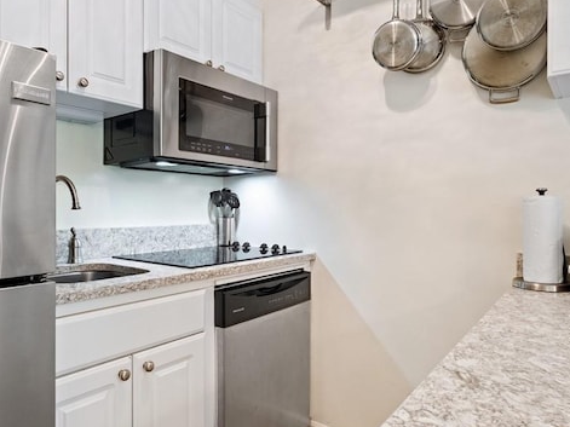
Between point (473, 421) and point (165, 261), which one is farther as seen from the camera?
point (165, 261)

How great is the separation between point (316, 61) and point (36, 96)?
1.50 meters

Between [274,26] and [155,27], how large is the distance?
2.74 feet

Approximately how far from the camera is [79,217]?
5.89 ft

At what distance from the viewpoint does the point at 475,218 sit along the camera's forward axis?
173cm

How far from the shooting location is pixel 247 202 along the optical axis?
2.44 meters

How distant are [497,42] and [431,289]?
103cm

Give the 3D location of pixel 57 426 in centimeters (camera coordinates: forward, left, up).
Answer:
(112, 65, -61)

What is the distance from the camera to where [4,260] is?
3.15 feet

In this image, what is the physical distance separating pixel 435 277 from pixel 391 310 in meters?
0.26

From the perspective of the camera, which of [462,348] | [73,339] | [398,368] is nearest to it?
[462,348]

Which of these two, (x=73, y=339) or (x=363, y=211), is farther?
(x=363, y=211)

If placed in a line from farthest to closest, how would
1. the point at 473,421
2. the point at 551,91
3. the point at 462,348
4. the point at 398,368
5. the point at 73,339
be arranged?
the point at 398,368
the point at 551,91
the point at 73,339
the point at 462,348
the point at 473,421

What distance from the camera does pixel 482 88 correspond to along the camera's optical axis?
1707mm

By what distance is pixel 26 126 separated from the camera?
1.01 meters

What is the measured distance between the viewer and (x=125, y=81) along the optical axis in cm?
160

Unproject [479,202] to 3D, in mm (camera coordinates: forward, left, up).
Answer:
(1721, -819, 46)

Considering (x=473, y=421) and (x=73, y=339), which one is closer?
(x=473, y=421)

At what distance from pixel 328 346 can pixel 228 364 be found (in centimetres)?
69

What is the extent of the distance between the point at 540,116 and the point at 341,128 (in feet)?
2.81

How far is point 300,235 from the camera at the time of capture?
2.22 meters

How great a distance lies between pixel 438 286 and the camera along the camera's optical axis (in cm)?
182

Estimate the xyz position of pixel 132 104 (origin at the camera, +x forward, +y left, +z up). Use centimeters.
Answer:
(163, 63, 45)
